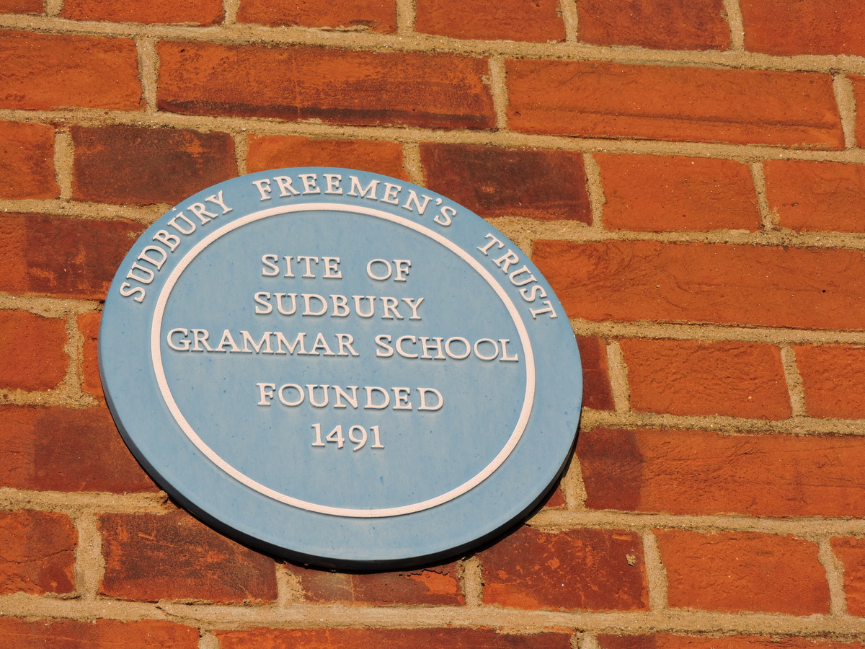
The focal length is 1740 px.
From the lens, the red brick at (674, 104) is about 119.4 centimeters away.
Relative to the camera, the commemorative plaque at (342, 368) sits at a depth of 105.2 centimeters.
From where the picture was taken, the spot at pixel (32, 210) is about 108.6 centimeters away.
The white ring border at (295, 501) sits 100.8 centimeters from the camera.
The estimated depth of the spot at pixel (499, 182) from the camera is 114.9 centimeters.
